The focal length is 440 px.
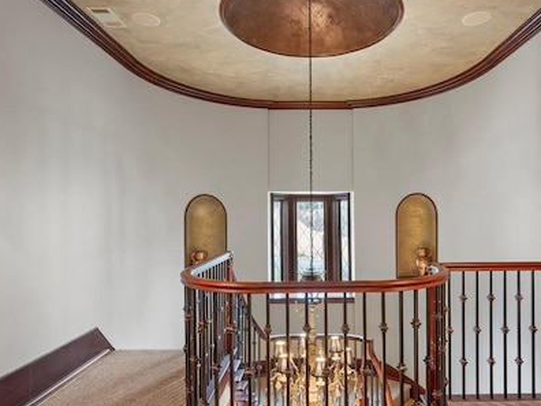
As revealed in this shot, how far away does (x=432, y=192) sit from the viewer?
241 inches

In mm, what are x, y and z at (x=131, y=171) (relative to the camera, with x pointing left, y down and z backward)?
(1571, -358, -5241)

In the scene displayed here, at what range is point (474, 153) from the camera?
5204 mm

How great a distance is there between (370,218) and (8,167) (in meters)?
5.02

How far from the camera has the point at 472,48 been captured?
4531 mm

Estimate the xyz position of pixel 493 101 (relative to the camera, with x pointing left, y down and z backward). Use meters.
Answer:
(-2.50, -1.13, -4.74)

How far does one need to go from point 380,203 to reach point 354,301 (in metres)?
1.62

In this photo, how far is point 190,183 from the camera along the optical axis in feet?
20.8

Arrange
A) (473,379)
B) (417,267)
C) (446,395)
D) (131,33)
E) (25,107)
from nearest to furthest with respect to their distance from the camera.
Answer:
1. (446,395)
2. (25,107)
3. (131,33)
4. (473,379)
5. (417,267)

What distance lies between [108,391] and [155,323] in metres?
2.24

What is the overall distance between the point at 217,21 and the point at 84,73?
130 centimetres

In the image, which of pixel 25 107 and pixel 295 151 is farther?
pixel 295 151

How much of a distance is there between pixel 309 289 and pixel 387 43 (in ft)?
10.4

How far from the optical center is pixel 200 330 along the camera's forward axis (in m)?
2.74

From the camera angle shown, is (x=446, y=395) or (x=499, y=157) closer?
(x=446, y=395)

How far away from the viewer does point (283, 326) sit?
23.2 feet

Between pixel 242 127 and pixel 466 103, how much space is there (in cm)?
323

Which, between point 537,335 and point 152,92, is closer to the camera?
point 537,335

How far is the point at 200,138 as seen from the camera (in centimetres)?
643

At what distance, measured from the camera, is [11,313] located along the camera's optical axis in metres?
3.13

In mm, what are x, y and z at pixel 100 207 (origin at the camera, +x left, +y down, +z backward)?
(1645, 43, -4493)

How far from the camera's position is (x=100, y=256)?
445cm

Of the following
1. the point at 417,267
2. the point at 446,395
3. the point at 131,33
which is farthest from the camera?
the point at 417,267
